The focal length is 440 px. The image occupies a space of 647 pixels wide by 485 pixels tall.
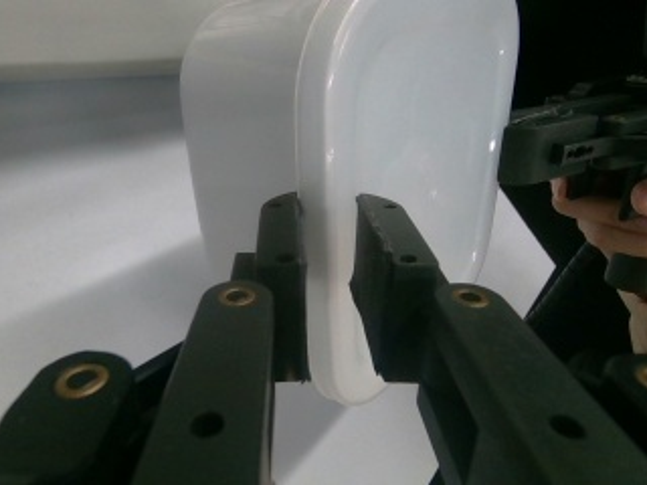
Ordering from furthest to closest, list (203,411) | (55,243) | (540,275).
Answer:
(540,275)
(55,243)
(203,411)

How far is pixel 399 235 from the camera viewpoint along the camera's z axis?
9.4cm

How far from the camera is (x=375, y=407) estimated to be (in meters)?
0.266

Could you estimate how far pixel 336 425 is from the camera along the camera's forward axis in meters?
0.242

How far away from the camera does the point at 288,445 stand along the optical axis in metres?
0.218

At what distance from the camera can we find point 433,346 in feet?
0.263

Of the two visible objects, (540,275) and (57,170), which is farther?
(540,275)

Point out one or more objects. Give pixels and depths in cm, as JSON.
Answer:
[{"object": "container", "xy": [407, 122], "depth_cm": 15.4}]

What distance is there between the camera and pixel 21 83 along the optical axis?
21.0 cm

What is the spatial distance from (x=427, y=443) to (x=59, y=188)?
0.844 ft

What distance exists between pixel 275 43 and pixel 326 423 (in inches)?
7.64

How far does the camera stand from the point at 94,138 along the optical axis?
0.223 m

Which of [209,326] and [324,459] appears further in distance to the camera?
[324,459]

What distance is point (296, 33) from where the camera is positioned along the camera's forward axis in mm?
116

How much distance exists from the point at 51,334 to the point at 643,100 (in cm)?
29.1

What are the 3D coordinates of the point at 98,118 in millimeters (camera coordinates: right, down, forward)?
(-122, -67, 230)

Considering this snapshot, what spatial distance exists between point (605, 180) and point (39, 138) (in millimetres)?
291

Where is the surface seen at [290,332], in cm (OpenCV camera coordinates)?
(-0.6, 1.7, 8.2)
